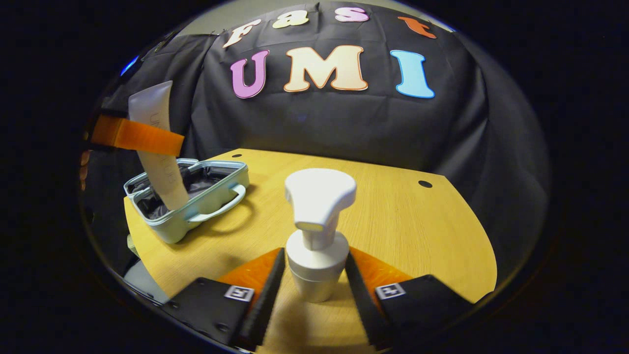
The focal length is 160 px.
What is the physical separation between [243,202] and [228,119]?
0.741 m

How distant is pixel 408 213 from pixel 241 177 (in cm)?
44.2

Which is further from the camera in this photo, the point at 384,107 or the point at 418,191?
the point at 384,107

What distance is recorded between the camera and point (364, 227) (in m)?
0.297

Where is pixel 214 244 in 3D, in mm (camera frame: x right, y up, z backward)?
(-193, -136, -234)

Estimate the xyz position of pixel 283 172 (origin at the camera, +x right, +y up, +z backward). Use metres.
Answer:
(-0.116, 0.037, -0.563)

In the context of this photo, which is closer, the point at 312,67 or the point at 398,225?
the point at 398,225

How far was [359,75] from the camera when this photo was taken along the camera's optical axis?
0.511 meters

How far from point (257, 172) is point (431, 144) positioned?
744mm

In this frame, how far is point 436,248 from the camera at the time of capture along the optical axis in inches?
8.43

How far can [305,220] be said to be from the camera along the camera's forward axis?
0.074 m

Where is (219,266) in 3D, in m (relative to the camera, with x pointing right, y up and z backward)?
(-0.160, -0.160, -0.189)

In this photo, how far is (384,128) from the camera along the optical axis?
1.908ft

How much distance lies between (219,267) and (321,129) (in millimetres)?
674

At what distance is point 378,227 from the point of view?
0.960 ft

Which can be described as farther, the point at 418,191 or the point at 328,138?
the point at 328,138

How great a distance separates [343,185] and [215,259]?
0.267 m

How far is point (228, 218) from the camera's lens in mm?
313

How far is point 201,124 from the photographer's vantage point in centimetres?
81.4

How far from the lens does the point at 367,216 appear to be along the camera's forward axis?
0.332m

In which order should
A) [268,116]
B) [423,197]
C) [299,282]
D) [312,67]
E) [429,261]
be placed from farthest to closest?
[268,116] → [312,67] → [423,197] → [429,261] → [299,282]

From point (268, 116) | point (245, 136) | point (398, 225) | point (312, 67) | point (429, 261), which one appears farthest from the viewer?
point (245, 136)

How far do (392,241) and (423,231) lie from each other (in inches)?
3.58
